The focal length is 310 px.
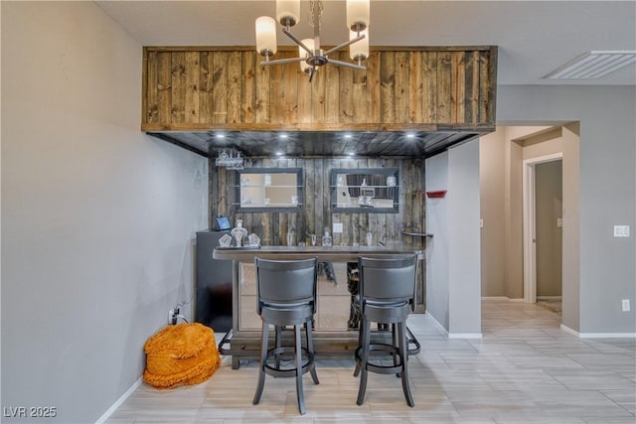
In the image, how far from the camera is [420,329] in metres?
3.89

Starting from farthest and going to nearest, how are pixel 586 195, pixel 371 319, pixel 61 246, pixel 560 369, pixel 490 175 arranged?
1. pixel 490 175
2. pixel 586 195
3. pixel 560 369
4. pixel 371 319
5. pixel 61 246

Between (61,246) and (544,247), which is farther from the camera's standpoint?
(544,247)

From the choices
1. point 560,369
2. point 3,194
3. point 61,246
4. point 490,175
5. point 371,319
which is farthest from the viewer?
point 490,175

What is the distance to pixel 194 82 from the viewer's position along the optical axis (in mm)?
2729

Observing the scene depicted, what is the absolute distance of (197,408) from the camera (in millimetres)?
2363

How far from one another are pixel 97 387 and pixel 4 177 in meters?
1.50

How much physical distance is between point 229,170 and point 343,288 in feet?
7.92

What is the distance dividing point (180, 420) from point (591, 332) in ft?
14.3

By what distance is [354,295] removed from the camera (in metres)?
3.02

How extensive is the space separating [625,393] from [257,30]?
3.88 metres

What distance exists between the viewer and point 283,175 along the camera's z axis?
4.40 meters

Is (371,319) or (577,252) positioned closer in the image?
(371,319)

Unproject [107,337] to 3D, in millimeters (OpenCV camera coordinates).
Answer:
(-1494, 890, 2229)

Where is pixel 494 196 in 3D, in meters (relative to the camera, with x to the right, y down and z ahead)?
(2.83, -0.25, 5.03)

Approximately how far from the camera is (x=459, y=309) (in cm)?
364

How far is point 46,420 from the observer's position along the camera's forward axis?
67.2 inches

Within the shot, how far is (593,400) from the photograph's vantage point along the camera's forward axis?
2463 mm

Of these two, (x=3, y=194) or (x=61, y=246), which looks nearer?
(x=3, y=194)

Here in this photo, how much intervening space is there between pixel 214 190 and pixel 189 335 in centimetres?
213

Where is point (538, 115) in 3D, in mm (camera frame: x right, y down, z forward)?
(2529, -1108, 3604)

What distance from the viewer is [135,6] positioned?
2.17 meters

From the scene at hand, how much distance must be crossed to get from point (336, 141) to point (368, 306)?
1731 millimetres
